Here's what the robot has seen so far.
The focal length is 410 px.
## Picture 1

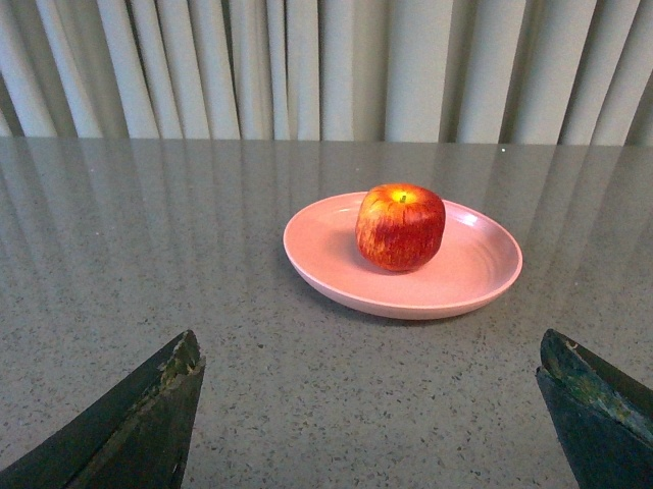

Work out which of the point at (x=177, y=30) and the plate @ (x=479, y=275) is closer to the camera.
the plate @ (x=479, y=275)
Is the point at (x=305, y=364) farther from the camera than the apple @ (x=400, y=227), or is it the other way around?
the apple @ (x=400, y=227)
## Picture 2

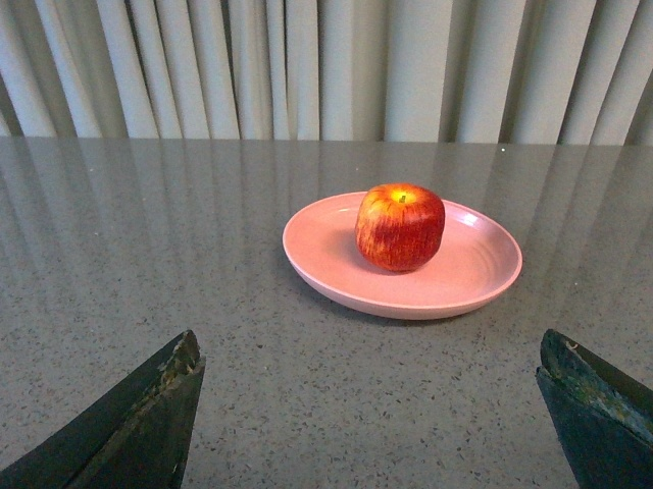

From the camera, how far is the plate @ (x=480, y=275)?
33.0 cm
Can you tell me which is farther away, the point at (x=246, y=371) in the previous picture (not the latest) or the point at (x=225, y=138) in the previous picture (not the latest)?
the point at (x=225, y=138) in the previous picture (not the latest)
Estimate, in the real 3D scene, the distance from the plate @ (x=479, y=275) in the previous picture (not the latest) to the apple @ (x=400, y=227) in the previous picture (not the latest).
8.6 cm
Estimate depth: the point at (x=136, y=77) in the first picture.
65.7 cm
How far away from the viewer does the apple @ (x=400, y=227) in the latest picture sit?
29.9 cm
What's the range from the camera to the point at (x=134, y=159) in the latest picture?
60.9 cm
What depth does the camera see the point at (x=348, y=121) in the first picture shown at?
70.6 cm
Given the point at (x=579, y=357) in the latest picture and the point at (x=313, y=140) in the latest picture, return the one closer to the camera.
the point at (x=579, y=357) in the latest picture
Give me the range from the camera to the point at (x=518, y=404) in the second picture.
22.9 cm
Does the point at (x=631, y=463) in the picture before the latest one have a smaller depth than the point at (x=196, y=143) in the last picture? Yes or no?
yes
